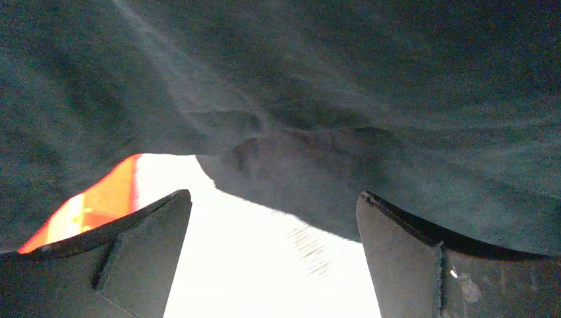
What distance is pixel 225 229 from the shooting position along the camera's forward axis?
0.282 metres

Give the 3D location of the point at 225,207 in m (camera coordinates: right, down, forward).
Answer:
(-0.052, 0.045, 0.290)

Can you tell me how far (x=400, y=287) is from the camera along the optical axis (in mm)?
98

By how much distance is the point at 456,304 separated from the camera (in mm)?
68

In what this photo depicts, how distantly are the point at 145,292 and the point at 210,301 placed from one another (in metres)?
0.182

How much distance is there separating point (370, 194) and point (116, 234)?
0.104 meters

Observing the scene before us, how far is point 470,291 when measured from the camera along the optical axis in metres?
0.063

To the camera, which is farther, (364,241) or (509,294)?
(364,241)

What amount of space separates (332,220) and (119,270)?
7.63 inches

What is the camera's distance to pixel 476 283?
0.061m

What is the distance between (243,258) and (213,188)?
0.255 ft

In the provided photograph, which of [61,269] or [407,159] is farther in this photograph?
[407,159]

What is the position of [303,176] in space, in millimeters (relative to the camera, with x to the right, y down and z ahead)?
(23, 12, 252)

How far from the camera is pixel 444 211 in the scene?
0.223 metres

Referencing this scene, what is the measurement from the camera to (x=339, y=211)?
0.246 meters

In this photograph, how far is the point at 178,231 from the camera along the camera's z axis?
133mm

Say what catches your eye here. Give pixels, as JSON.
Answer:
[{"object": "black garment", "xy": [331, 100]}]

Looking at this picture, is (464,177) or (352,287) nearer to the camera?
(464,177)
